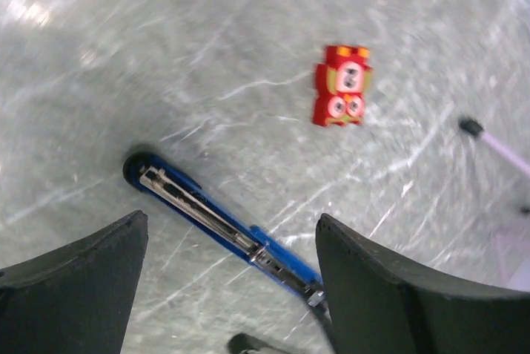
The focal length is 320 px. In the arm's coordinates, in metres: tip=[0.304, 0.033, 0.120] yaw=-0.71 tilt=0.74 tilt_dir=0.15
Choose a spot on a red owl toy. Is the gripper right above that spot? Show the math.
Red owl toy: at (344, 70)
Where the gripper would land: (163, 160)
Gap right in the picture ≈ 0.161 m
Gap up in the picture ≈ 0.062 m
Picture right, in the arm's axes = (cos(yaw), sin(yaw)) = (cos(-0.71), sin(-0.71)) = (0.758, -0.652)
Picture up, in the arm's axes = (-sin(yaw), cos(yaw)) = (0.652, 0.758)
Move = gap right × picture right + gap up × picture up = 0.161 × (0.758, -0.652) + 0.062 × (0.652, 0.758) = (0.162, -0.058) m
Target = tip + move = (0.304, 0.033) + (0.162, -0.058) = (0.466, -0.025) m
Length of the move = √(0.162² + (-0.058)²) = 0.172 m
Lined up (within 0.02 m)? 0.172 ≥ 0.02, so no
